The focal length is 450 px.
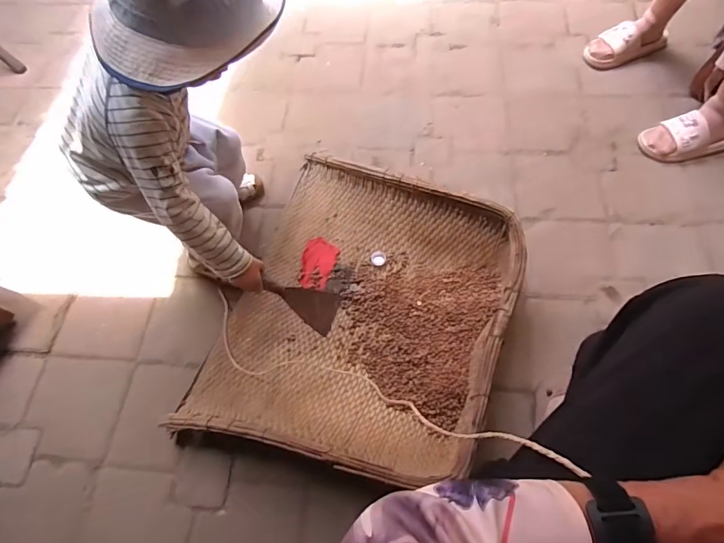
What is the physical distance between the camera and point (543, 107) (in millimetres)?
1346

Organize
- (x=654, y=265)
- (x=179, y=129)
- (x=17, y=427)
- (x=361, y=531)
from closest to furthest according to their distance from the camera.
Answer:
1. (x=361, y=531)
2. (x=179, y=129)
3. (x=17, y=427)
4. (x=654, y=265)

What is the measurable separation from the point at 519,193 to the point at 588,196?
0.540ft

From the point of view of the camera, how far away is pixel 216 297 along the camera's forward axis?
41.88 inches

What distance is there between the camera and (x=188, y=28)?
480 millimetres

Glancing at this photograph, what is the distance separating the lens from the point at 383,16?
1.453 m

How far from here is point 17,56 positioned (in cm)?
152.4

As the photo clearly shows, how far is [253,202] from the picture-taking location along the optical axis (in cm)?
112.5

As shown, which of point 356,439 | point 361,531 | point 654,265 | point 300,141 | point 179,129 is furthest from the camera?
point 300,141

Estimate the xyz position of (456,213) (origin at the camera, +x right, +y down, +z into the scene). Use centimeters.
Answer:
(20.4, -12.6, 97.0)

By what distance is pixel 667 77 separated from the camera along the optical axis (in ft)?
4.335

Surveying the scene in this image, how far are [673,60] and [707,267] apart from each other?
0.701 meters

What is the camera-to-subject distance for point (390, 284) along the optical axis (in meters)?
0.995

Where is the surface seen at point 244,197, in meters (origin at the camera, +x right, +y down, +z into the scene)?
(-0.292, -0.183, 1.110)

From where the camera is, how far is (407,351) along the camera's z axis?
912 mm

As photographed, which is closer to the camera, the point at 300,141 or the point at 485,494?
the point at 485,494

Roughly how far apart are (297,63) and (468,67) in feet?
1.734

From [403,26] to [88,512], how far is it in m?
1.520

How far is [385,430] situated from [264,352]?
291 mm

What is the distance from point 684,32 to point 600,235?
83.5 cm

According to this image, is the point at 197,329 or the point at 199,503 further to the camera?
the point at 197,329

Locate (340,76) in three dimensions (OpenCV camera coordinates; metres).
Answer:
(-0.067, -0.594, 1.362)

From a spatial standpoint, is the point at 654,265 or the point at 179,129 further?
the point at 654,265
